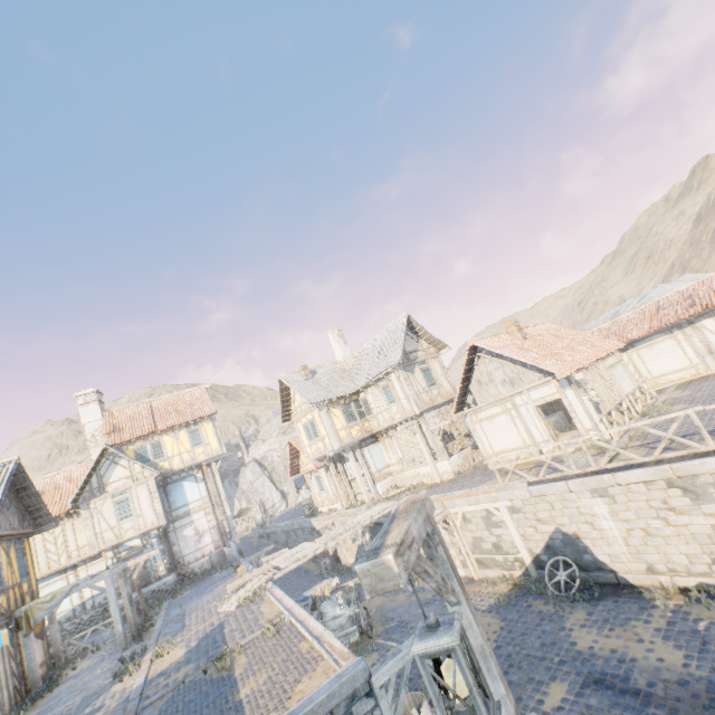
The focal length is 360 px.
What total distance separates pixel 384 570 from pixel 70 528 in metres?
28.4

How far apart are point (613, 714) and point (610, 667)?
1.26 metres

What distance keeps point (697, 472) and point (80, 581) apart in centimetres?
2162

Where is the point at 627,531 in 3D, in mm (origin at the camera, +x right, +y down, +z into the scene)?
(8007, 5155, 10609)

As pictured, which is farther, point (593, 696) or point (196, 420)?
point (196, 420)

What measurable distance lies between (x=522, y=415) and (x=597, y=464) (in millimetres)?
4540

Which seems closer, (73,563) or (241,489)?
(73,563)

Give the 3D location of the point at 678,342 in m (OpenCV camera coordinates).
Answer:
(16.76, -0.79, 18.66)

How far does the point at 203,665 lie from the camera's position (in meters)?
9.03

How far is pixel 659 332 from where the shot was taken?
19.2 meters

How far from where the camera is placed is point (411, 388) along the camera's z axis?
21.1m

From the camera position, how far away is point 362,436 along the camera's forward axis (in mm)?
23281

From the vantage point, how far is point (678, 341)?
18.7 meters

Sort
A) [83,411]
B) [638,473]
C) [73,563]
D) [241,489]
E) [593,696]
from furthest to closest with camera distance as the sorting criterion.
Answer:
1. [241,489]
2. [83,411]
3. [73,563]
4. [638,473]
5. [593,696]

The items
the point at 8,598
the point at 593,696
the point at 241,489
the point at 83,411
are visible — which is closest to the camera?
the point at 593,696

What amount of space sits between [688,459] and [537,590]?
6502mm

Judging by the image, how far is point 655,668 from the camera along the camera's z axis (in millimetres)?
7883

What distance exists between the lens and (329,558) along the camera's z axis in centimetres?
2345

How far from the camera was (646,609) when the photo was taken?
31.5ft

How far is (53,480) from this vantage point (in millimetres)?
23953

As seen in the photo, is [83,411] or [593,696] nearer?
[593,696]

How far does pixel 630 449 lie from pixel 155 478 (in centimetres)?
2577

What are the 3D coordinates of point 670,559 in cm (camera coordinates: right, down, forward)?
(868, 559, 991)
